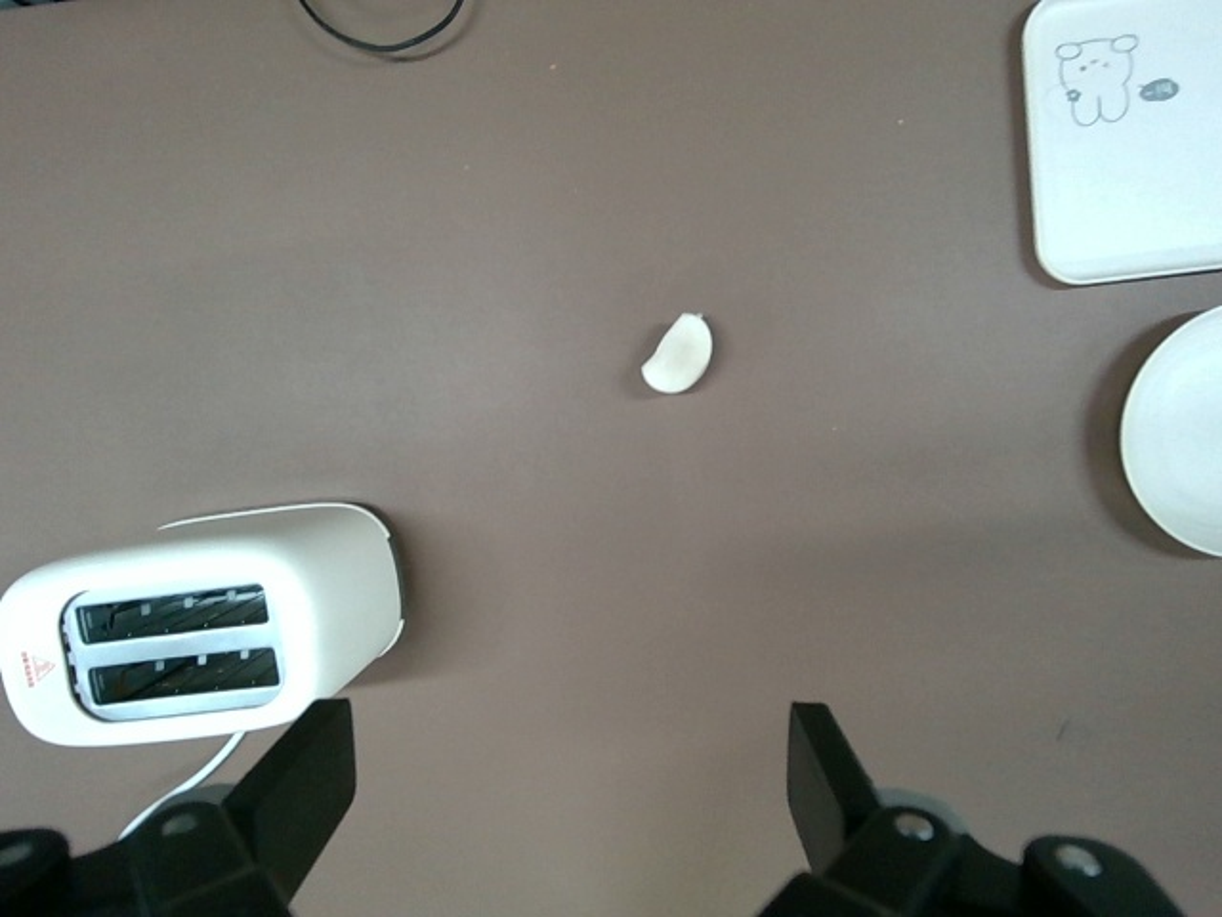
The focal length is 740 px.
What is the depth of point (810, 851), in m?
0.132
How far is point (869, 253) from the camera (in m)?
0.585
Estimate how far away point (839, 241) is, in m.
0.586
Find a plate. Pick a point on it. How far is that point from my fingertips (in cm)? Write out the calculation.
Where the fingertips would meet: at (570, 746), depth ≈ 16.4 cm
Plate: at (1173, 405), depth ≈ 57.8 cm
Forward = object depth − fingertip depth = 57.8 − 16.4 = 41.4 cm
Right of the fingertips ≈ 44.9 cm
Down from the fingertips ≈ -11.0 cm
Total distance = √(forward² + right² + down²) = √(41.4² + 44.9² + (-11.0)²) = 62.1 cm
